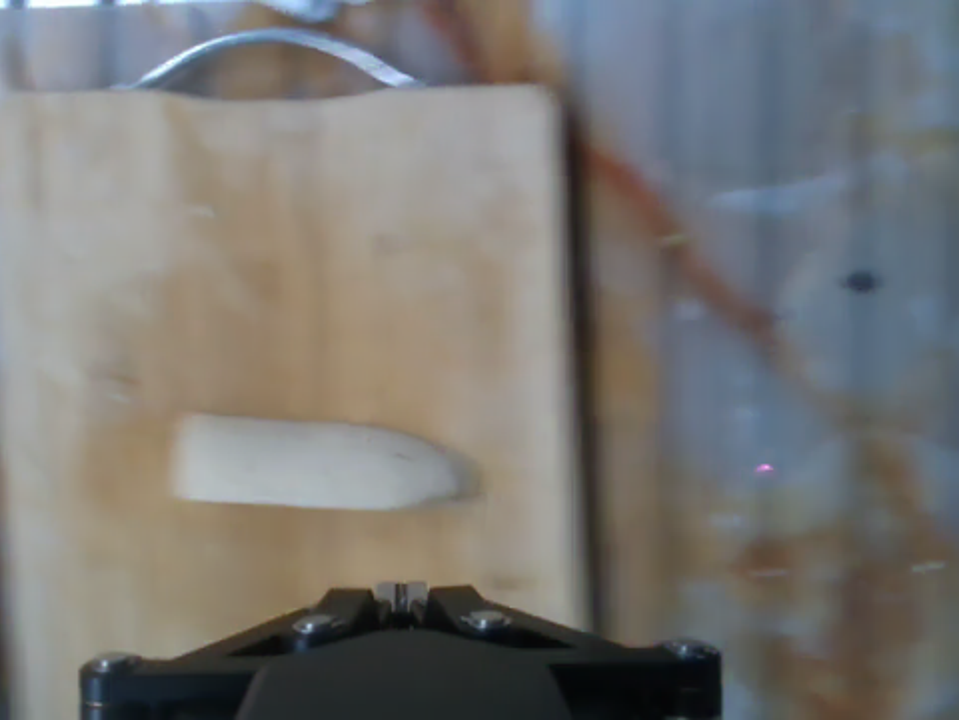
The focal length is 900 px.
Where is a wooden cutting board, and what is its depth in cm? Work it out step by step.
Location: (282, 261)
Edges: (1, 409), (569, 371)
Size in the image = √((569 − 1)² + (409 − 371)²) = 569 px
Actual size ≈ 23.6 cm
Distance from the camera = focal length × actual size ÷ size in the image = 900 × 23.6 ÷ 569 = 37.3 cm
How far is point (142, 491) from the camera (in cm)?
37.5
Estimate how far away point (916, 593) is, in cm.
38.4
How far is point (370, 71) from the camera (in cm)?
38.5
